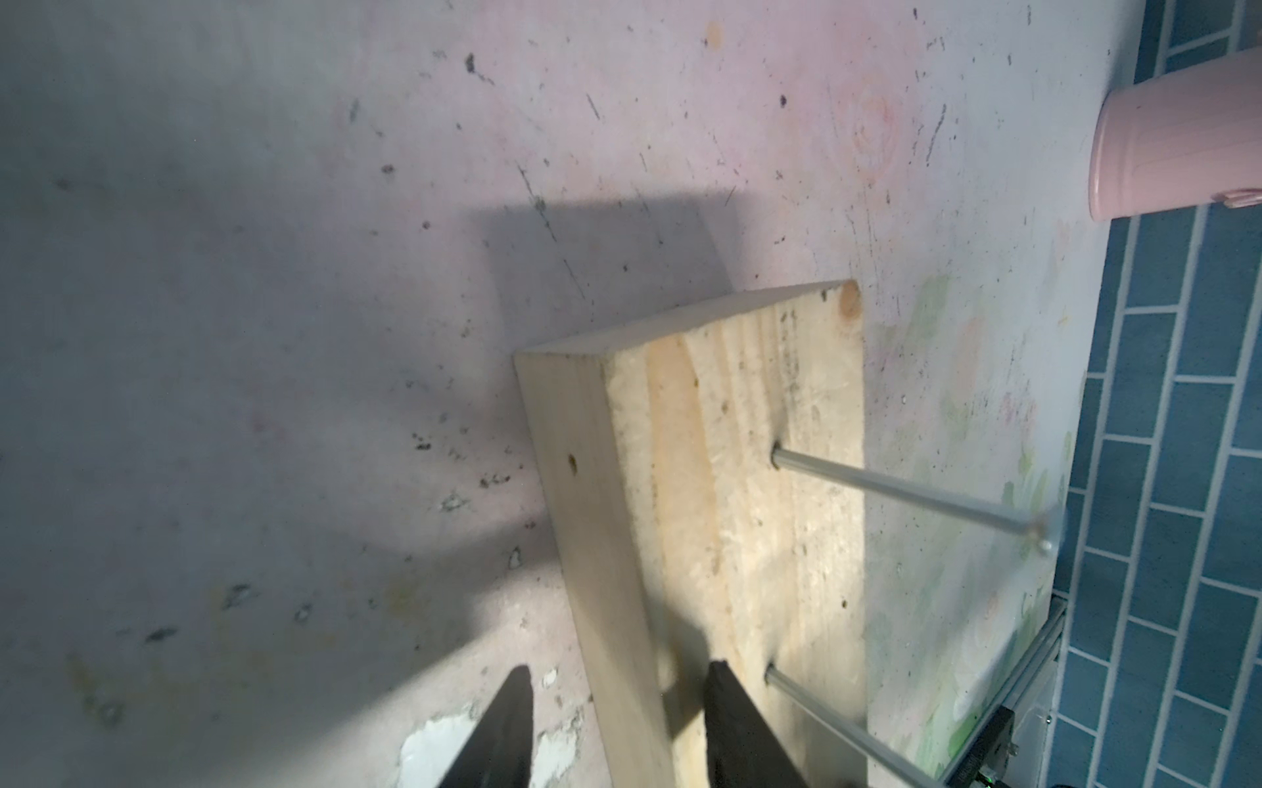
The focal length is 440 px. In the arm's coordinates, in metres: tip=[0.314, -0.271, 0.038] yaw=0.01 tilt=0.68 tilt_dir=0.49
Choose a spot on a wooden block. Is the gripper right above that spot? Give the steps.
Wooden block: pixel (712, 548)
Going straight down, the gripper lands at: (617, 672)
Offset right in the picture ≈ 0.015 m
Offset up in the picture ≈ 0.027 m
Picture right, in the arm's axes = (cos(yaw), sin(yaw)) = (cos(0.01), sin(0.01)) = (1.000, 0.010)
Picture up, in the arm's axes = (-sin(yaw), cos(yaw)) = (-0.010, 1.000)
Move = offset right × picture right + offset up × picture up = 0.015 × (1.000, 0.010) + 0.027 × (-0.010, 1.000) = (0.015, 0.027) m
New position = tip + move = (0.314, -0.271) + (0.015, 0.027) = (0.329, -0.244) m
Distance to move = √(0.015² + 0.027²) = 0.031 m
Lined up (within 0.02 m)? 0.031 ≥ 0.02, so no
